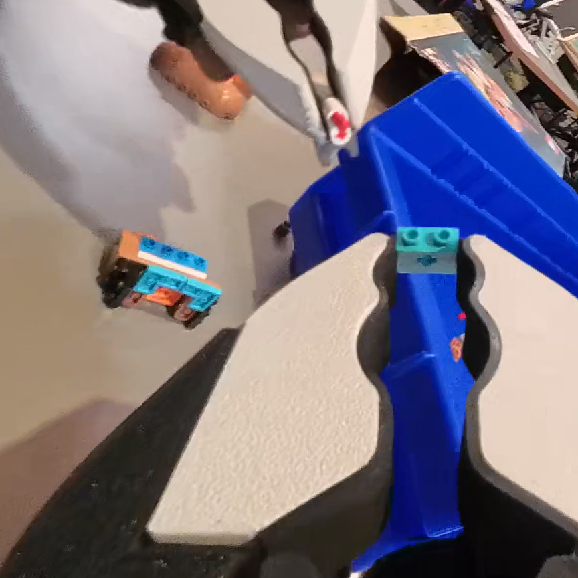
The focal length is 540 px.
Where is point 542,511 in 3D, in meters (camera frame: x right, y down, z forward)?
(0.032, 0.028, 0.061)

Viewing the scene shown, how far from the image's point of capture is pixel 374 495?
0.235ft

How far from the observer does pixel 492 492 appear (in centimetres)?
6.6

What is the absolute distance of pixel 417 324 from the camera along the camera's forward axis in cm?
21.7

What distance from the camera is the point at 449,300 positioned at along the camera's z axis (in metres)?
0.356

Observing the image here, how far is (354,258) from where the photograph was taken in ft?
0.378

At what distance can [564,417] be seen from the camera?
0.236 ft

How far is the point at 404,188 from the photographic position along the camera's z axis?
0.321 meters

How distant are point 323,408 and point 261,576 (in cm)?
2.5

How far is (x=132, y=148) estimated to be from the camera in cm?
33.3

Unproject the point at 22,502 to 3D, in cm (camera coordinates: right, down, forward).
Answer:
(-8.2, 7.1, 21.0)

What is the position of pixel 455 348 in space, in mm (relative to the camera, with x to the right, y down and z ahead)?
(106, 37, 321)

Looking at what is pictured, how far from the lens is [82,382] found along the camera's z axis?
0.798 feet
